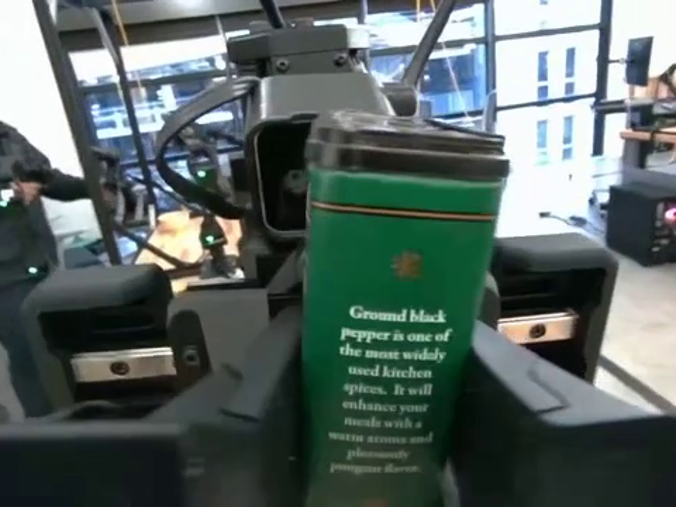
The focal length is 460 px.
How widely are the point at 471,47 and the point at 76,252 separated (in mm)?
4016

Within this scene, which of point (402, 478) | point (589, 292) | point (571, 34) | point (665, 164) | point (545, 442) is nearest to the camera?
point (545, 442)

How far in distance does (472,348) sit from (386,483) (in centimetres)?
3.1

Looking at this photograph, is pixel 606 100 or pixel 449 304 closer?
pixel 449 304

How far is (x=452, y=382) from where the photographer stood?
0.268 feet

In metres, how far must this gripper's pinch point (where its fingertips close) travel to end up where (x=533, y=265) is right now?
0.07

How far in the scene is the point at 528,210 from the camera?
175.73 inches

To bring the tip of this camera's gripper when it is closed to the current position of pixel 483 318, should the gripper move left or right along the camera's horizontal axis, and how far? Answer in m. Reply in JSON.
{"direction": "right", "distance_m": 0.034}

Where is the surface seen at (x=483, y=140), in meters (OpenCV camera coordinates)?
(0.023, -0.018, 0.072)

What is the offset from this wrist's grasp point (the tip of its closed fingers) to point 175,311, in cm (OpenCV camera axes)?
(-5.4, -0.2, 1.8)

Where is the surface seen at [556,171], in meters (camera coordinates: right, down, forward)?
(2.219, -0.837, 4.657)

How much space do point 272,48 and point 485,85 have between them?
487.1 centimetres

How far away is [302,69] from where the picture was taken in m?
0.19

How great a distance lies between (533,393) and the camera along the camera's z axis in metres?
0.07

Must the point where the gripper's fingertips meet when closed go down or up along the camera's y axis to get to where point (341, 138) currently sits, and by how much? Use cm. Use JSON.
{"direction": "up", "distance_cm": 3.5}

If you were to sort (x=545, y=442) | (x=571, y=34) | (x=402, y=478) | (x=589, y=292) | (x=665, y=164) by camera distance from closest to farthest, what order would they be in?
(x=545, y=442), (x=402, y=478), (x=589, y=292), (x=665, y=164), (x=571, y=34)

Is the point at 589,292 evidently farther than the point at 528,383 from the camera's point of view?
Yes

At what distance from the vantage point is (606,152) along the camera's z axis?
4654mm

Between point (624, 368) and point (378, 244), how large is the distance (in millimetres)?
2687

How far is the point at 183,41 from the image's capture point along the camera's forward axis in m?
4.16

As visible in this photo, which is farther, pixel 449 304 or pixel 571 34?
pixel 571 34

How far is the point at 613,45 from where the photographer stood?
4286 mm

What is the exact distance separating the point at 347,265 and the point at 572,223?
450.8 cm

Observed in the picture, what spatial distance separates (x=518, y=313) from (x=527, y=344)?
0.036ft

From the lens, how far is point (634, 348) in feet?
7.94

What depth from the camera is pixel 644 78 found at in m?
3.64

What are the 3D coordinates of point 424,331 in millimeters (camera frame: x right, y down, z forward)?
(15, 13, 78)
